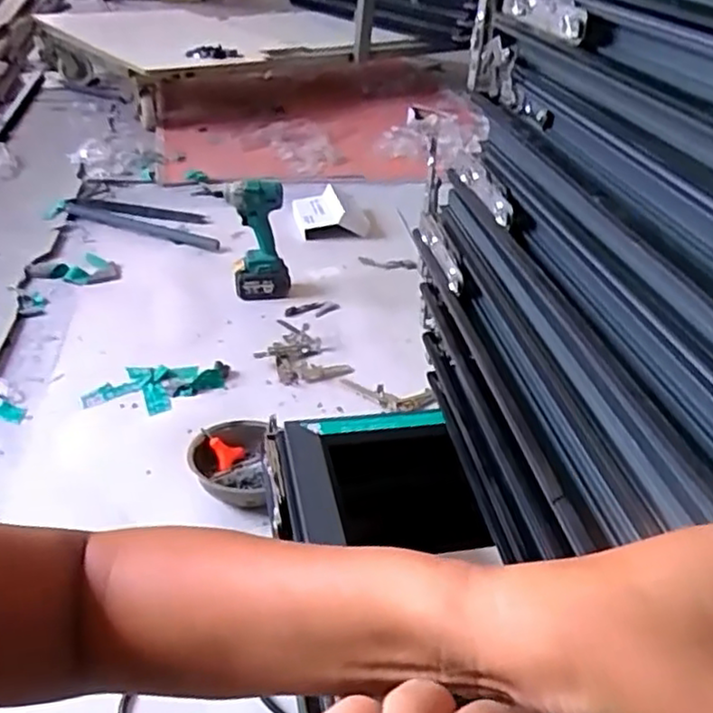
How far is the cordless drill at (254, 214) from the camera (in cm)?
152.6
